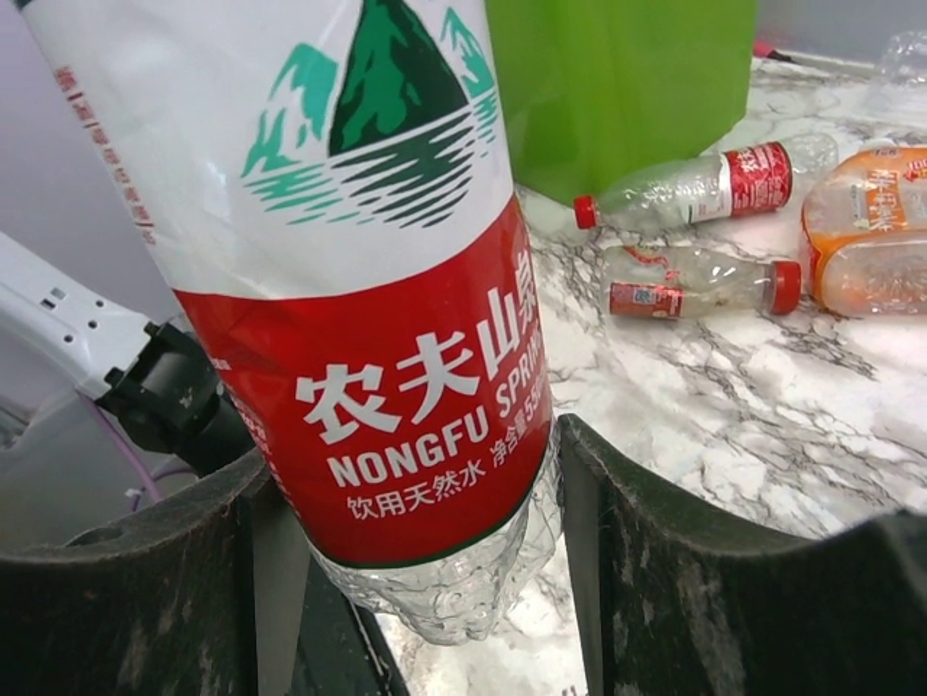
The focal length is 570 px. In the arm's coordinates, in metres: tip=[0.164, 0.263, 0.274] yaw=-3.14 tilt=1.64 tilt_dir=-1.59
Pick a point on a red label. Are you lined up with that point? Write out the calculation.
Red label: pixel (394, 399)
Going straight down, the gripper lands at: (595, 683)
Error right in the image ≈ 0.010 m, ignoring height (the point only appears left of the landing spot because of the viewpoint)
Error up in the image ≈ -0.033 m, ignoring height (the point only appears above the landing spot because of the viewpoint)
Image right, in the arm's axes = (cos(yaw), sin(yaw)) = (cos(-3.14), sin(-3.14)) = (-1.000, -0.002)
Image up, in the arm's axes = (-sin(yaw), cos(yaw)) = (0.002, -1.000)
Move = error right × image right + error up × image up = 0.010 × (-1.000, -0.002) + (-0.033) × (0.002, -1.000) = (-0.010, 0.033) m
Goal = tip + move = (0.164, 0.263) + (-0.010, 0.033) = (0.154, 0.296) m
Distance to move = √((-0.010)² + 0.033²) = 0.034 m
Lined up (within 0.02 m)? 0.034 ≥ 0.02, so no
